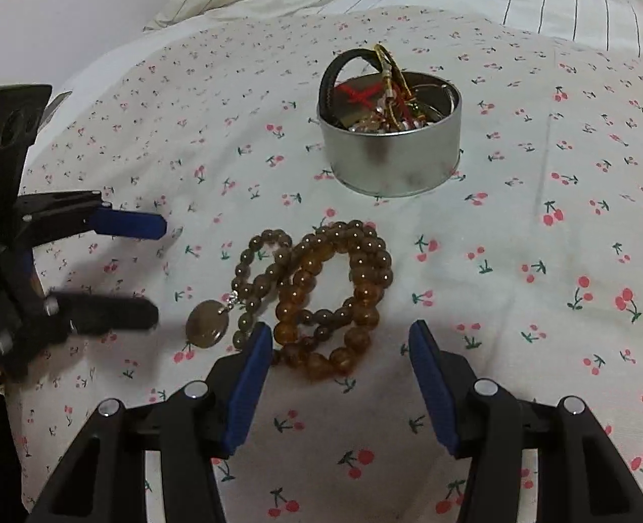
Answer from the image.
### Which sits closer to the camera, point (453,95) or point (556,315), in this frame?
Point (556,315).

### Of the two, point (81,179) and point (165,419), which is closest to the camera?
Point (165,419).

### Please report the distance between the lens and point (173,407). I need it in inches.
2.8 inches.

### need distance point (165,419) to point (513,176)
I need it in inches.
8.0 inches.

### I want to know how far point (513,176) is from the camera. I need it in inches.
6.2 inches.

